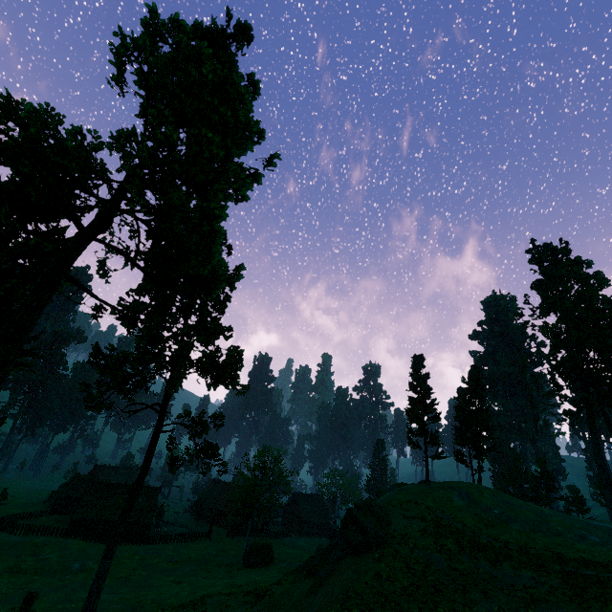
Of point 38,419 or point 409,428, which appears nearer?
point 409,428

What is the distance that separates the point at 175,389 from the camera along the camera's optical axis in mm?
19438

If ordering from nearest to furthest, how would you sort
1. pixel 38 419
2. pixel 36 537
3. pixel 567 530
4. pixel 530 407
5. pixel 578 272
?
pixel 567 530 < pixel 36 537 < pixel 578 272 < pixel 530 407 < pixel 38 419

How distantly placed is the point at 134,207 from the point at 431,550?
2863 cm

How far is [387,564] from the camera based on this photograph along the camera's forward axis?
21.1 metres

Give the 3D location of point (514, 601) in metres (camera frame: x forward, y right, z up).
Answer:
(17.47, 11.93, -16.84)

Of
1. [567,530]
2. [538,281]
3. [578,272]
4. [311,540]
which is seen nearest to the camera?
[567,530]

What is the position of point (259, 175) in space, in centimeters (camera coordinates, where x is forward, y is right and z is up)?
(2042, -310, 871)

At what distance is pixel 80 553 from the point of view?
125 ft

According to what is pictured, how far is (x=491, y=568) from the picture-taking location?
2014 centimetres

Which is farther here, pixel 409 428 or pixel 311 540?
pixel 311 540

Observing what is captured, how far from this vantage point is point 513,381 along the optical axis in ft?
261

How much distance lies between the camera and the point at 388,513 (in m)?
31.0

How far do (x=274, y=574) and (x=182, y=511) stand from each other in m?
53.2

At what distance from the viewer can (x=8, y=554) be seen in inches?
1375

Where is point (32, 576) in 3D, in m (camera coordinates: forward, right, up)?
(32.28, -28.90, -28.50)

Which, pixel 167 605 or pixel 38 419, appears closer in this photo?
pixel 167 605

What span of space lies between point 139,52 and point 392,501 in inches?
1653

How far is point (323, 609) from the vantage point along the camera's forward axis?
20.0 m

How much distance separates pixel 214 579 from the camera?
34094 millimetres

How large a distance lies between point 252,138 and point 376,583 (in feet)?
98.2

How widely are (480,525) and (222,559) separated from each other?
34.4 metres

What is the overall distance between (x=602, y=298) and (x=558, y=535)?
35803mm
